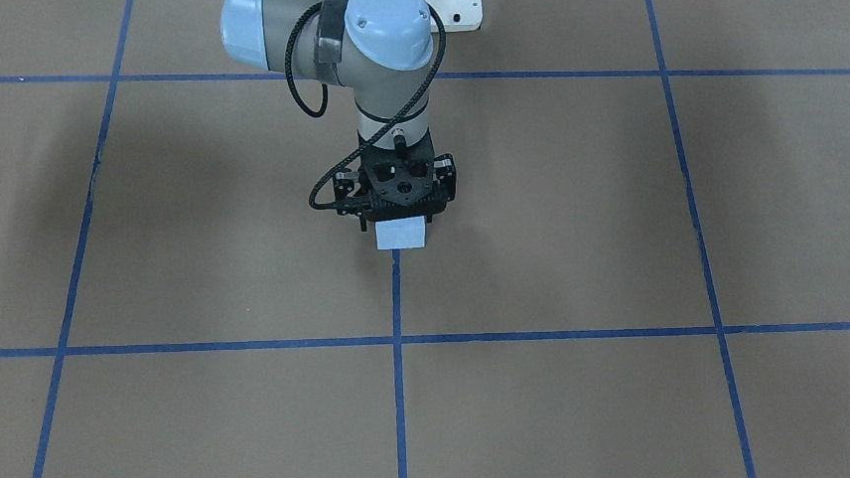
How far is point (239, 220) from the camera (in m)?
0.888
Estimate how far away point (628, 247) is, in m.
0.902
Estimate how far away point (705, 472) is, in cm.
78.4
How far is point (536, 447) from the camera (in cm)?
78.8
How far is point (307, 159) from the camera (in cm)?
93.2
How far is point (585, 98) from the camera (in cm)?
100.2
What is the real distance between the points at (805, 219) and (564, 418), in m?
0.442
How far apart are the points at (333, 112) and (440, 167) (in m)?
0.251
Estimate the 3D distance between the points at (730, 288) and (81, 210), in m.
0.842
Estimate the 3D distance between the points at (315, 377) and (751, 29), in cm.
84.3
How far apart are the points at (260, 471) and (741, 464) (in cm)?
54.8
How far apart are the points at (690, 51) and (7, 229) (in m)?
0.984
